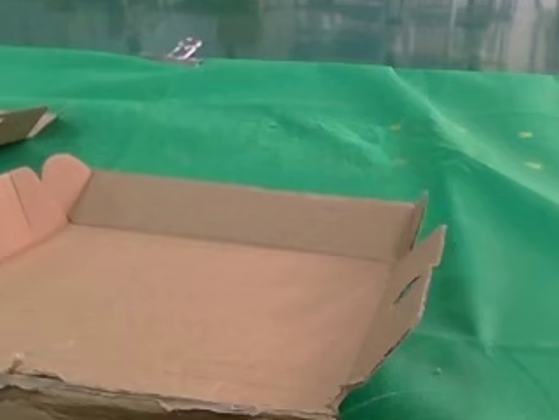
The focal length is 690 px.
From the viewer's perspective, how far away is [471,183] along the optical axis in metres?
0.502

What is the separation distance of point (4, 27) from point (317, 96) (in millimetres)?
2915

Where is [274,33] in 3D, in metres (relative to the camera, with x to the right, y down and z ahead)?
(-0.018, -0.777, 3.064)

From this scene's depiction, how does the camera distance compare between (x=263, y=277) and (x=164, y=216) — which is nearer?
(x=263, y=277)

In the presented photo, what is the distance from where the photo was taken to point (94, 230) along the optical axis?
1.540 feet

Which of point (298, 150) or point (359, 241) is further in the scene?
point (298, 150)

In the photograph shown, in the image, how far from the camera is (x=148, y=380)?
0.299 m

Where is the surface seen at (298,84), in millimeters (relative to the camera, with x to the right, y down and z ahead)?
(20, -124, 685)

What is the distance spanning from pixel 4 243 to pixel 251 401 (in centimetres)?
22.0

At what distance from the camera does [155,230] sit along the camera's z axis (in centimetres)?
46.4

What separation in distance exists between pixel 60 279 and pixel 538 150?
37.7cm

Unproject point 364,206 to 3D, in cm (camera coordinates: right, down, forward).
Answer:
(5.6, -0.2, 44.5)

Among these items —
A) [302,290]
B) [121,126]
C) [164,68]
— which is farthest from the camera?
[164,68]

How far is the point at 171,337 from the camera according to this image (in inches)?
13.19

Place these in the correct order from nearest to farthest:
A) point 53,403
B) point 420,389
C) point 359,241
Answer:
point 53,403 < point 420,389 < point 359,241

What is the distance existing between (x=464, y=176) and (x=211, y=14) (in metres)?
2.991

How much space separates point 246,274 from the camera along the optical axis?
0.403 m

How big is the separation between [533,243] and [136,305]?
0.250 m

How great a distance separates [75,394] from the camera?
29.4 cm

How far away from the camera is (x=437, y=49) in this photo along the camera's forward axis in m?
2.781

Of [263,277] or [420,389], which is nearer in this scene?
[420,389]

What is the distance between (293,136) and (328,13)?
280.5 centimetres

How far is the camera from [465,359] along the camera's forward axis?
13.55 inches
